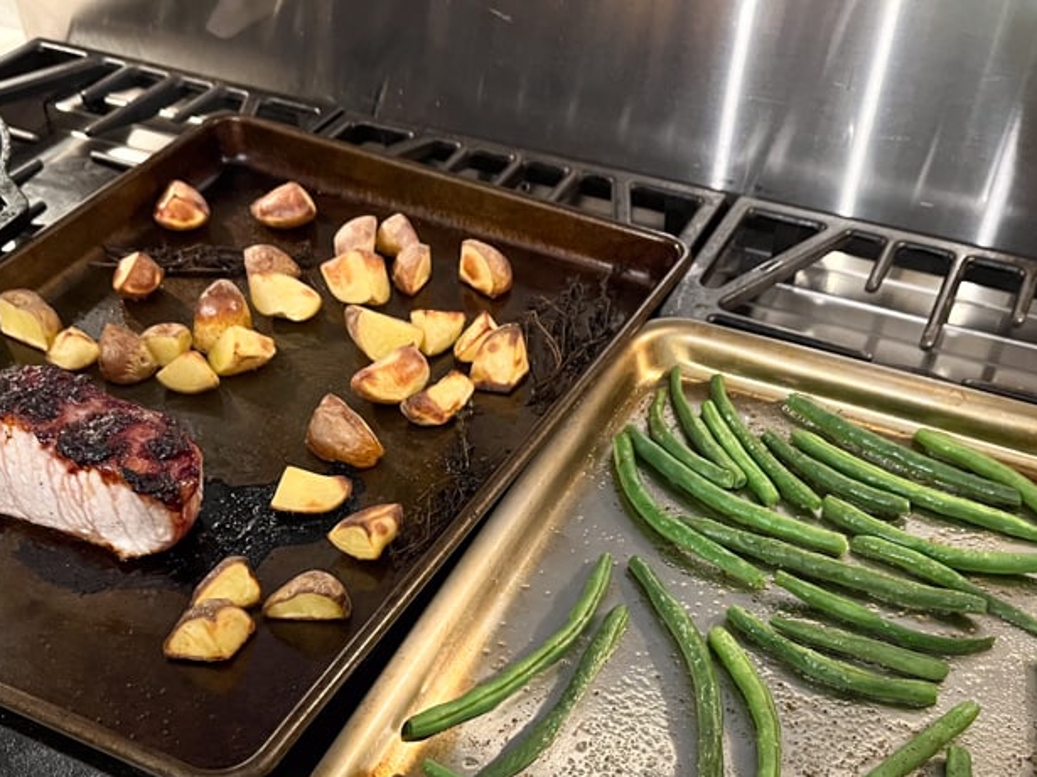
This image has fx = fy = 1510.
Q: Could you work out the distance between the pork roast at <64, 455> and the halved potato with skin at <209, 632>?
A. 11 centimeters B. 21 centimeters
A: A.
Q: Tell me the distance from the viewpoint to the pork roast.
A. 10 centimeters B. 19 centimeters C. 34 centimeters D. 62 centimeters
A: D.
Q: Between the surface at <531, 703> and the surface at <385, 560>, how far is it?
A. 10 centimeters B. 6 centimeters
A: A.
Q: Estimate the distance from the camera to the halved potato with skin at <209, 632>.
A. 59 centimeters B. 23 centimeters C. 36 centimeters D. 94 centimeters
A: A.
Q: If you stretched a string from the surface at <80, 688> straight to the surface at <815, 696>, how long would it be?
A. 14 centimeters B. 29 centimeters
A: B.
